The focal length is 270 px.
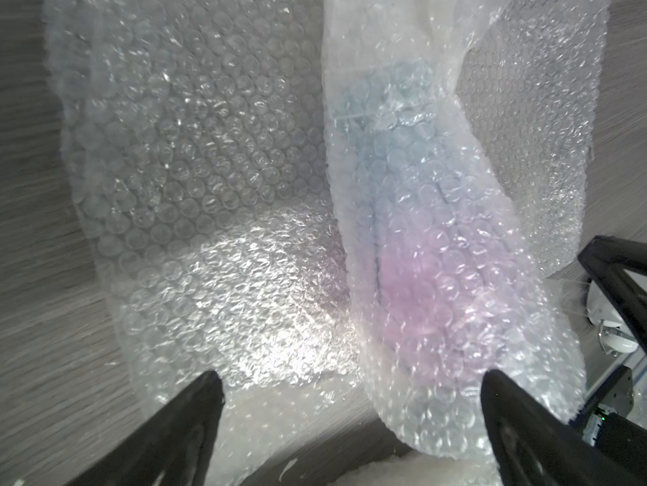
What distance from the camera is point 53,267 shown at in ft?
0.45

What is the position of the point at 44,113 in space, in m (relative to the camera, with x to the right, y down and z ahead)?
(-0.120, -0.053, 0.128)

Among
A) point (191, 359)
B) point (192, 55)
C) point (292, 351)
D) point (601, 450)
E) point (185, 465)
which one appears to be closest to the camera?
point (185, 465)

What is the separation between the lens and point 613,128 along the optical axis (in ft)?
0.97

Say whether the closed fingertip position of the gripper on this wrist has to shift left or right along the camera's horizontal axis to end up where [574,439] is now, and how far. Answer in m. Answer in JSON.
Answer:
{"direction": "right", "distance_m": 0.050}

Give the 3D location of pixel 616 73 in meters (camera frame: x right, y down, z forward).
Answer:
(0.351, -0.190, 0.286)

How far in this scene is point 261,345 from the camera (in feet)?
0.57

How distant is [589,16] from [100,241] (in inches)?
18.23

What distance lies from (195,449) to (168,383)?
85 millimetres

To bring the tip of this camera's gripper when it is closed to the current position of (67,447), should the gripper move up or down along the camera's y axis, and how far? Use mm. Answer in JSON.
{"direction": "down", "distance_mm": 46}

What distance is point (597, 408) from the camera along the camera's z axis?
32.4 centimetres

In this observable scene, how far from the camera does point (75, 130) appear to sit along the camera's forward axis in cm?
13.2

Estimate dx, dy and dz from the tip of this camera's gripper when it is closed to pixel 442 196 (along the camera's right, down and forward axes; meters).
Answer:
(0.044, -0.066, 0.018)

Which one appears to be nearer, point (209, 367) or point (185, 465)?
point (185, 465)

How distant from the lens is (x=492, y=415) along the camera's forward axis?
0.09 meters

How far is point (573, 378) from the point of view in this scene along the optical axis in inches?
4.69

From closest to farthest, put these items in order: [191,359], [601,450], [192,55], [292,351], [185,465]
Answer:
[185,465], [192,55], [191,359], [292,351], [601,450]

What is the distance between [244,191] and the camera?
0.519 feet

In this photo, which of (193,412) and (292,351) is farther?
(292,351)

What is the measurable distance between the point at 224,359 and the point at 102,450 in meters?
0.07

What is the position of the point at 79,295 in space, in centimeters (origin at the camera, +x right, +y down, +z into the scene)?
(-11.5, 2.3, 14.1)

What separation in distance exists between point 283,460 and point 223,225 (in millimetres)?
153

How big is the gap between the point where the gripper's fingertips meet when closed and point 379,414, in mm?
53

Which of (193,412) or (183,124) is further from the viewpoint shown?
(183,124)

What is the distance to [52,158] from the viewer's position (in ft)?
0.43

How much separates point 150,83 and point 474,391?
0.650 ft

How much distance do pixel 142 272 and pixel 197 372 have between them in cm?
6.1
